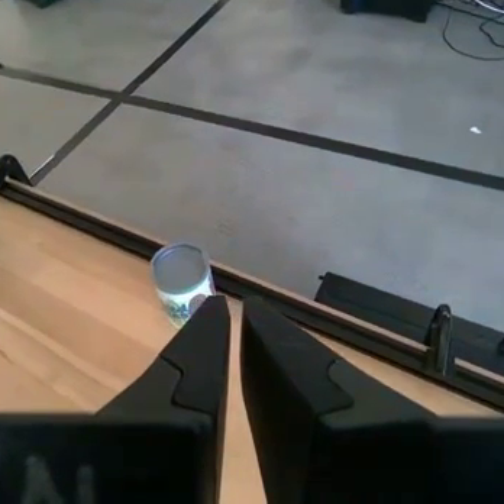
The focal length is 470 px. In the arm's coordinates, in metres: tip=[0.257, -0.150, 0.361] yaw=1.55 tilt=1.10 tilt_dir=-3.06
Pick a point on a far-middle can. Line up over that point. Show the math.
Far-middle can: pixel (181, 278)
Spot straight below the gripper: below the image
Offset right in the image ≈ -0.080 m
Offset up in the image ≈ 0.237 m
Image right, in the arm's axes = (cos(yaw), sin(yaw)) = (cos(1.55), sin(1.55)) = (0.021, 1.000)
Image up, in the arm's axes = (-sin(yaw), cos(yaw)) = (-1.000, 0.021)
Move = offset right * image right + offset up * image up = -0.080 * (0.021, 1.000) + 0.237 * (-1.000, 0.021) = (-0.239, -0.075) m
Target = tip + move = (0.257, -0.150) + (-0.239, -0.075) = (0.018, -0.225) m
Length of the move = sqrt((-0.239)^2 + (-0.075)^2) = 0.250 m
Lined up to begin with (within 0.02 m)? 0.250 >= 0.02, so no
